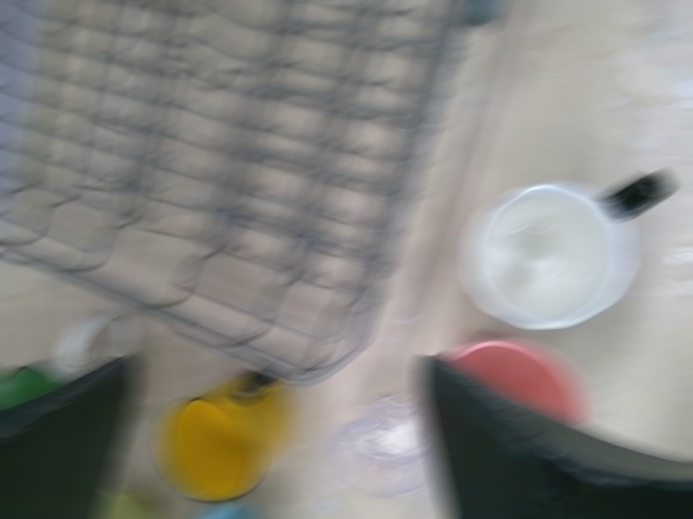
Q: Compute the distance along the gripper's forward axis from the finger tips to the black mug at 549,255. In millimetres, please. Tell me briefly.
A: The black mug at 549,255: 188 mm.
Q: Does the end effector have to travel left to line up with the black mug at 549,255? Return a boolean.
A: False
